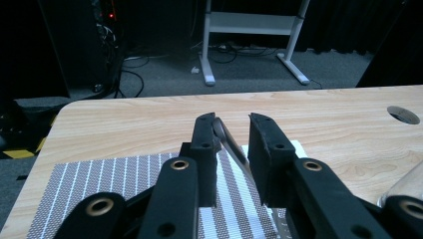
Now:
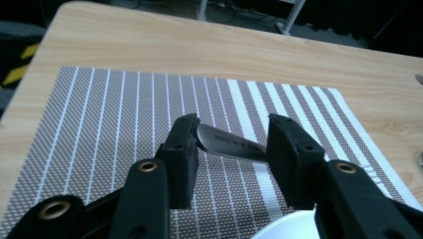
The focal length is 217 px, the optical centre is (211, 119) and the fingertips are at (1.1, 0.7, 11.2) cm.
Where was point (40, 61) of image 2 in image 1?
[40, 163]
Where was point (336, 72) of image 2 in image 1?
[300, 121]
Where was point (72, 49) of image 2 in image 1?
[65, 147]
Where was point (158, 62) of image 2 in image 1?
[132, 145]
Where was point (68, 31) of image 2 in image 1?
[63, 131]
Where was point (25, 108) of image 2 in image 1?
[24, 207]
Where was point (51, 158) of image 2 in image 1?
out of view
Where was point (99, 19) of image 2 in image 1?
[88, 114]
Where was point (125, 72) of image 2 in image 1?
[104, 160]
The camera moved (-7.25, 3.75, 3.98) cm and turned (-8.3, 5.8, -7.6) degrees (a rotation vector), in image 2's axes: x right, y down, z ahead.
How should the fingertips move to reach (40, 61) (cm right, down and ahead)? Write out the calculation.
In image 1: (40, 163)
Lens distortion: small
With the camera's turn undone = (40, 163) rotated by (8.3, -5.8, 7.6) degrees = (1, 107)
Disparity in y = 107 - 61 = 46 px
Pixels from centre = 107 - 119 = -12 px
Depth = (focal length * move down - pixels from centre * move ahead) / disparity = (217 * 3.75 - (-12) * 3.98) / 46 = (813.75 - (-47.76)) / 46 = 861.51 / 46 = 18.7 cm
Right of the camera ≈ -14.9 cm
Down from the camera ≈ -5.1 cm
From the fingertips = (right, down, depth) - fingertips = (-14.9, -5.1, 18.7) - (1.1, 0.7, 11.2) = (-16.0, -5.8, 7.5) cm
Between the fingers? no
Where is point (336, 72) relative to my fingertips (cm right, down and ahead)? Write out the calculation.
In image 1: (300, 121)
Lens distortion: small
With the camera's turn undone = (300, 121) rotated by (8.3, -5.8, 7.6) degrees = (277, 100)
Disparity in x = 277 - 336 = -59 px
Pixels from centre = 277 - 211 = 66 px
Depth = (focal length * move right - pixels from centre * move ahead) / disparity = (217 * (-7.25) - 66 * 3.98) / (-59) = (-1573.25 - 262.68) / (-59) = -1835.93 / (-59) = 31.1 cm
Right of the camera ≈ 18.2 cm
Down from the camera ≈ -6.9 cm
From the fingertips = (right, down, depth) - fingertips = (18.2, -6.9, 31.1) - (1.1, 0.7, 11.2) = (17.1, -7.6, 19.9) cm
Between the fingers? no
